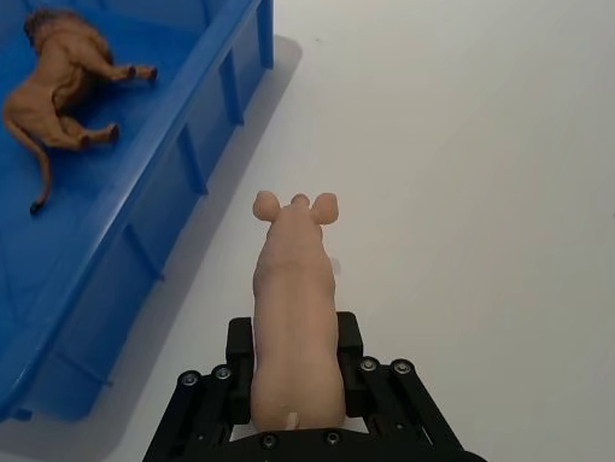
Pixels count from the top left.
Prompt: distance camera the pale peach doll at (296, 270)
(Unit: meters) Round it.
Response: 0.16

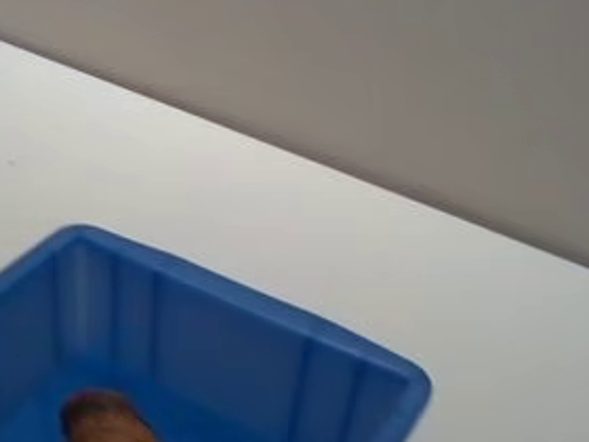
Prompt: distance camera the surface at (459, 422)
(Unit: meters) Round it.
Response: 0.41

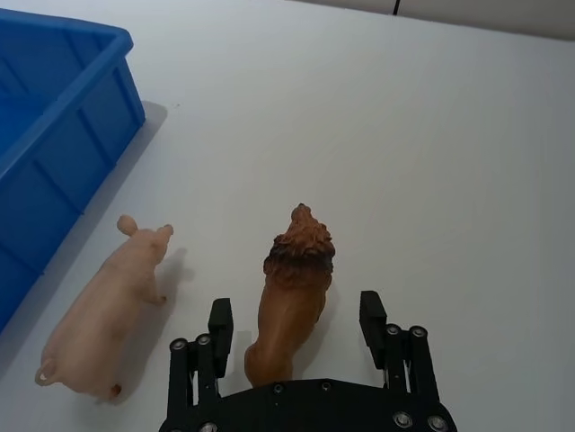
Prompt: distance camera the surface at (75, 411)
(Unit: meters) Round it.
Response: 0.18

